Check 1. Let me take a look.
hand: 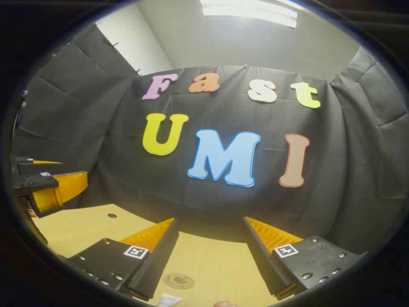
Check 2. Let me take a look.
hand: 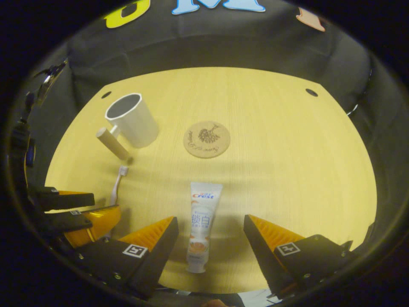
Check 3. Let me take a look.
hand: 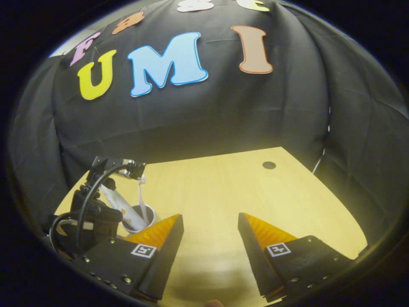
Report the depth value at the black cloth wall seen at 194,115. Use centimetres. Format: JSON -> {"result_cm": 54.0}
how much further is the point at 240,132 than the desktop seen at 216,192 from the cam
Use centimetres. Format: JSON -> {"result_cm": 15.3}
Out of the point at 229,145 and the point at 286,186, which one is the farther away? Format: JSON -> {"result": "point at 229,145"}
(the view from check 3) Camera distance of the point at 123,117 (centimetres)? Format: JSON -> {"result_cm": 56.6}
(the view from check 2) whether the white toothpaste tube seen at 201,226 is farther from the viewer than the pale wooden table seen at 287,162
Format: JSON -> {"result": false}
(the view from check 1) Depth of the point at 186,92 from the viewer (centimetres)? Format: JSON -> {"result_cm": 90.9}
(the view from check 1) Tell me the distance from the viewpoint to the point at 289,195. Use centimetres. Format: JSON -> {"result_cm": 54.3}
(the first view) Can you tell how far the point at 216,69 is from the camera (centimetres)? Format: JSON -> {"result_cm": 91.9}
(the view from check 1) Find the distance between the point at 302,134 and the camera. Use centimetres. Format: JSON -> {"result_cm": 61.1}
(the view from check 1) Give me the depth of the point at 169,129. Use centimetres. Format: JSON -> {"result_cm": 85.0}
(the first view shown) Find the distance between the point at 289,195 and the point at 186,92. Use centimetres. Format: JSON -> {"result_cm": 99.6}
